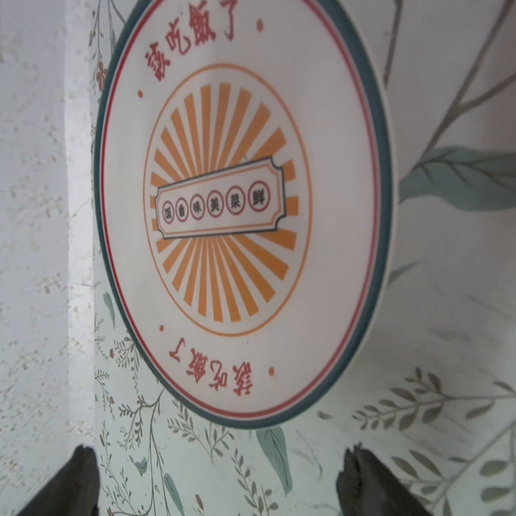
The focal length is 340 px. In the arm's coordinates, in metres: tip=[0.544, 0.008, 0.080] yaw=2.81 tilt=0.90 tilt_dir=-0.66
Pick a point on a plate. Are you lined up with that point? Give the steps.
Plate: pixel (244, 173)
Spot straight below the gripper: (303, 415)
Error right in the picture ≈ -0.044 m
Error up in the picture ≈ 0.078 m
Picture right, in the arm's axes = (cos(yaw), sin(yaw)) = (cos(2.81), sin(2.81)) = (-0.946, 0.326)
Picture up, in the arm's axes = (-sin(yaw), cos(yaw)) = (-0.326, -0.946)
Move = error right * picture right + error up * picture up = -0.044 * (-0.946, 0.326) + 0.078 * (-0.326, -0.946) = (0.016, -0.088) m
Goal = tip + move = (0.544, 0.008) + (0.016, -0.088) = (0.560, -0.080) m
Length of the move = sqrt(0.016^2 + (-0.088)^2) = 0.089 m
Lined up (within 0.02 m)? 0.089 >= 0.02, so no
